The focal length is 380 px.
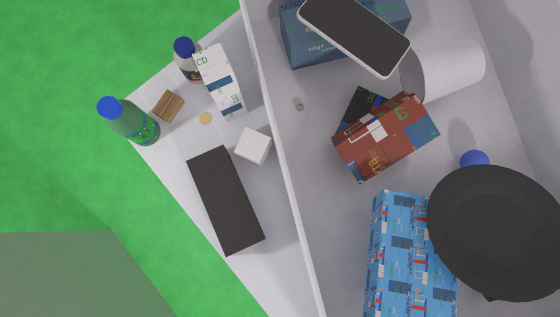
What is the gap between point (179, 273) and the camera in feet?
3.997

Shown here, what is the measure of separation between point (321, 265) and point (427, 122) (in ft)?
0.883

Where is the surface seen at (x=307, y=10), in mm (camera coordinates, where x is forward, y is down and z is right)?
(529, -203, 38)

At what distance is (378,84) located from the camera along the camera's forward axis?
65.6cm

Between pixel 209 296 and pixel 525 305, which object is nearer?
pixel 525 305

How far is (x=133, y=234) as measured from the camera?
1242 mm

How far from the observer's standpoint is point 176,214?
1251 millimetres

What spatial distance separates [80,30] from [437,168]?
1.309m

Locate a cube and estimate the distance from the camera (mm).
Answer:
(253, 146), 599 mm

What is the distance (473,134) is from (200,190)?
45.5cm

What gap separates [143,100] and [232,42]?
0.604 feet

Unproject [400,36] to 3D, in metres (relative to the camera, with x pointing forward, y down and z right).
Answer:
(0.540, -0.171, 0.169)

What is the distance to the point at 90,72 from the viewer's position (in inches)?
52.80

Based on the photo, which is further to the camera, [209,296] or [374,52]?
[209,296]

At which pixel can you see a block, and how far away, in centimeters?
(168,106), 63.5 centimeters

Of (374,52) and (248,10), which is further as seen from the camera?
(248,10)

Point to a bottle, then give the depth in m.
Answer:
(129, 121), 0.541 m

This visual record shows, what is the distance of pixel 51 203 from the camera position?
4.149 feet

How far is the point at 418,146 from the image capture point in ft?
1.765

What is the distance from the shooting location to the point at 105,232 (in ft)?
3.886
